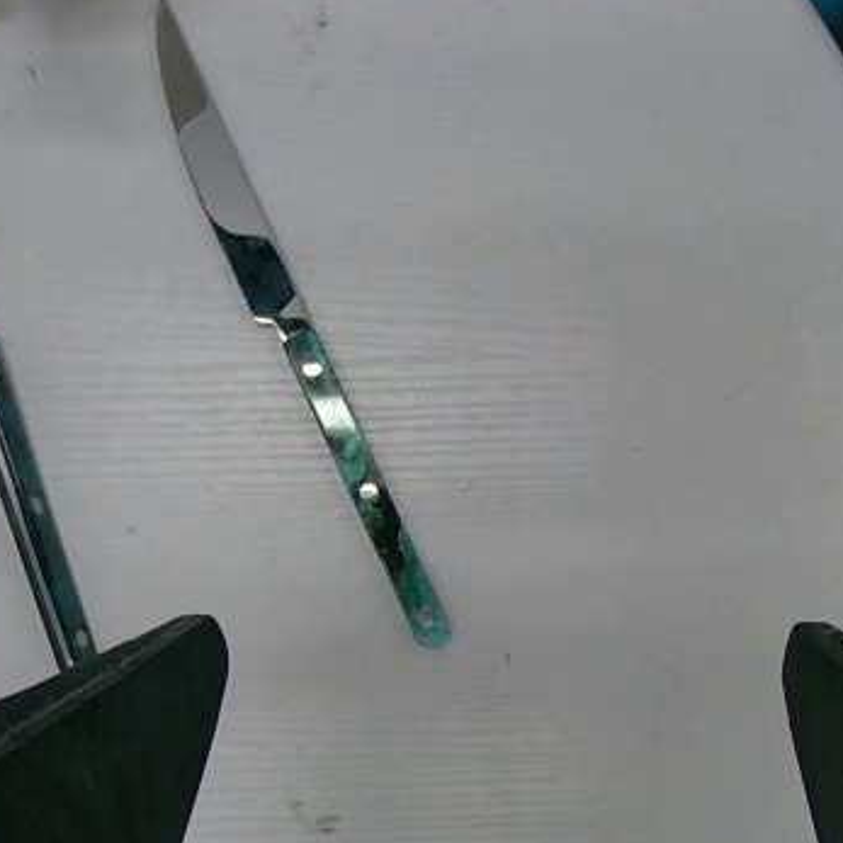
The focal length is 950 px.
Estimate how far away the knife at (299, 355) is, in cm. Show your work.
Actual span ≈ 22.3 cm
Edges: (156, 38), (431, 647)
Apparent span = √((431 − 156)² + (647 − 38)²) = 668 px
Depth = focal length × actual span ÷ apparent span = 950 × 22.3 ÷ 668 = 31.7 cm
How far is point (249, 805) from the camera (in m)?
0.32
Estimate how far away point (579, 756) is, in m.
0.34
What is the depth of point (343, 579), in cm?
32.5
